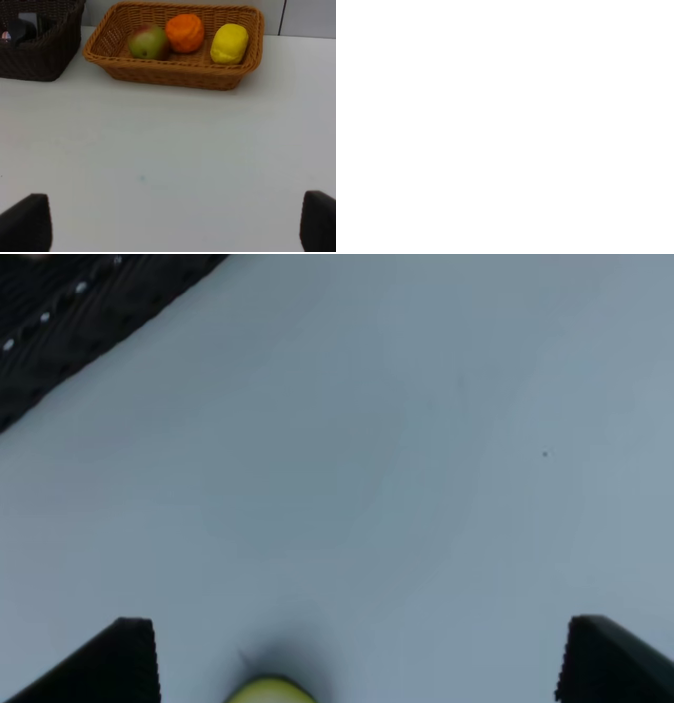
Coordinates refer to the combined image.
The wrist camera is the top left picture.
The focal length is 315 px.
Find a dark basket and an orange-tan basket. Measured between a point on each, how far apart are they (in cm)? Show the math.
Dark basket: pixel (37, 63), depth: about 54.7 cm
Orange-tan basket: pixel (173, 73), depth: about 52.1 cm
Offset across the image: about 23.4 cm
Depth offset = 54.7 - 52.1 = 2.6 cm
Distance = sqrt(offset across the image^2 + depth offset^2) = sqrt(23.4^2 + 2.6^2) = 23.5 cm
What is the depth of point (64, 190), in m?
0.441
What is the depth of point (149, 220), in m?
0.400
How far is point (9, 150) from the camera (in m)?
0.501
